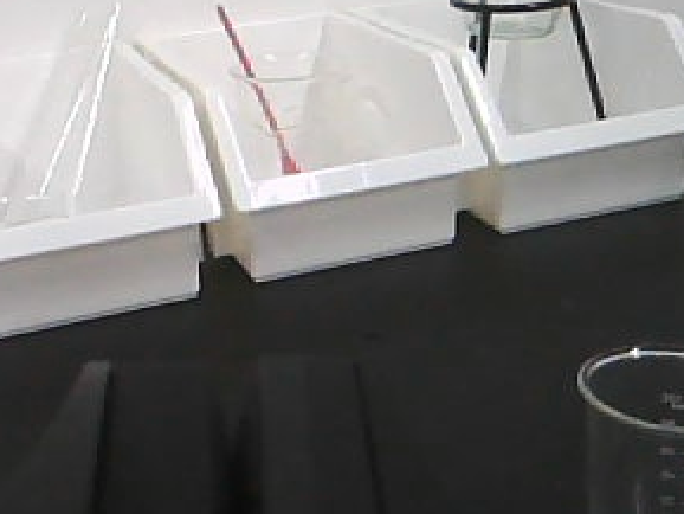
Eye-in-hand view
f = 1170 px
Q: Depth-wise, which is further back, the point at (207,496) or the point at (599,230)?
A: The point at (599,230).
Q: How far away does the point at (521,162) sit from the point where this was shot?
A: Approximately 67.9 centimetres.
Q: What's the depth to the point at (436,451)?
A: Approximately 50.2 centimetres.
Q: Depth of the point at (143,223) from the viewer?
A: Approximately 60.3 centimetres.
Q: Is the point at (427,176) more than 30 centimetres from where the picture was taken? True or false?
A: True.
Q: From where this photo was taken, how far away is the point at (131,297)?
A: Approximately 63.5 centimetres.
Q: Let me check the distance from the point at (521,162) to the point at (599,230).
A: Approximately 7.3 centimetres.
